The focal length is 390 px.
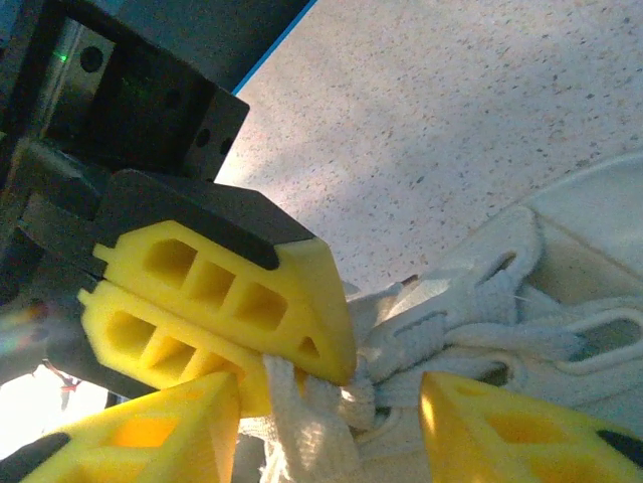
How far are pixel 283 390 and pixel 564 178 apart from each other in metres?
0.114

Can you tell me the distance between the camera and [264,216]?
0.102 metres

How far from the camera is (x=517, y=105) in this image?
0.215 meters

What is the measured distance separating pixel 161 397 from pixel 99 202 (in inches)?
1.71

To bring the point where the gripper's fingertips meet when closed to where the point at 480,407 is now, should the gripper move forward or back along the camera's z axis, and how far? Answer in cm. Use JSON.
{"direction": "back", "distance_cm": 2.2}

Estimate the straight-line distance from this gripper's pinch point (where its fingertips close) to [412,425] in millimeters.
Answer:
29

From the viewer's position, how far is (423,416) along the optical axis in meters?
0.091

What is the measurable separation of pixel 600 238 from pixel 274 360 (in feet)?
0.313

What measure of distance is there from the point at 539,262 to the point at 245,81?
55.6 cm

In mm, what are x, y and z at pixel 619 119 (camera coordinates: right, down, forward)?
(132, -56, 173)

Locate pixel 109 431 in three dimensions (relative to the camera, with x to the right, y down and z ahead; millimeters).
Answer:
(-37, 32, 67)

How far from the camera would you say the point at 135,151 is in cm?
11.4

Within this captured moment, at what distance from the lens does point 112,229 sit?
0.086m

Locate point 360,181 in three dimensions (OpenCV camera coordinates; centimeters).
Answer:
(2.6, -4.5, 27.8)

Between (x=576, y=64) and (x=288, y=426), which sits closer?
(x=288, y=426)

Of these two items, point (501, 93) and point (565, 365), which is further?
point (501, 93)

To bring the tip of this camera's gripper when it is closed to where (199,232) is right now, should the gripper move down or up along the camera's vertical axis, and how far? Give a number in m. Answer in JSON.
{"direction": "up", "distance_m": 0.037}

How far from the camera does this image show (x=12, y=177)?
3.67 inches

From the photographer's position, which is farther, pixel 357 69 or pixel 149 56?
pixel 357 69

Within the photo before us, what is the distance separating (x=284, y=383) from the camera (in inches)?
3.54

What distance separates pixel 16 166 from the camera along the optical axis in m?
0.093

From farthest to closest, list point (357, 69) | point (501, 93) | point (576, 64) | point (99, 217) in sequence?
point (357, 69)
point (501, 93)
point (576, 64)
point (99, 217)

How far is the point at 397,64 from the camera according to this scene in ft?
1.028

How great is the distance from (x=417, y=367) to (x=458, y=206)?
124mm

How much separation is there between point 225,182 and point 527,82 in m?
0.316

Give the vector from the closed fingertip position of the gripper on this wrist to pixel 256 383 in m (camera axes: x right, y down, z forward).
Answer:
(-0.017, -0.002, 0.001)

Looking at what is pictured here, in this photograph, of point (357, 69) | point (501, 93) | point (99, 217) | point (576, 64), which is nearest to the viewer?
point (99, 217)
